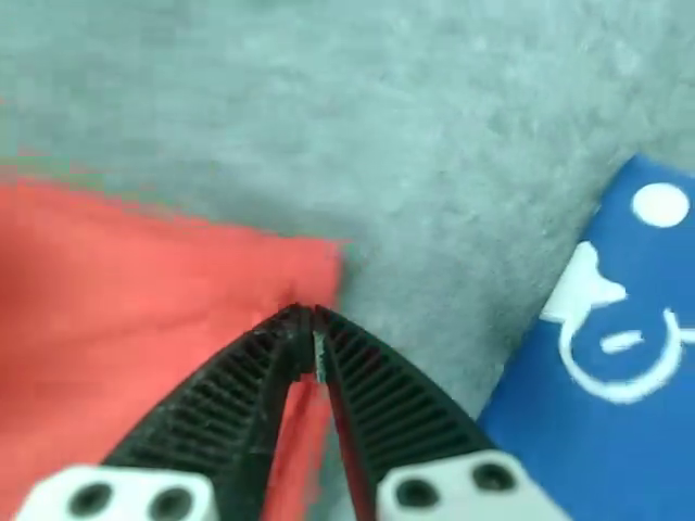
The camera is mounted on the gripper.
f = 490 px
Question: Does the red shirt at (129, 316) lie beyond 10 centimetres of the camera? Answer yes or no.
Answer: yes

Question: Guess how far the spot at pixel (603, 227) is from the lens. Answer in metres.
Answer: 0.123 metres

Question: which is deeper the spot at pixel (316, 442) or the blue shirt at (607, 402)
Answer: the spot at pixel (316, 442)

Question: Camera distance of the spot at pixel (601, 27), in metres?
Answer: 0.118 metres

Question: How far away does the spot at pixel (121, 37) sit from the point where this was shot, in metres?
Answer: 0.116 metres

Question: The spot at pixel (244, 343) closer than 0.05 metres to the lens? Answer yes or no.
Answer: no

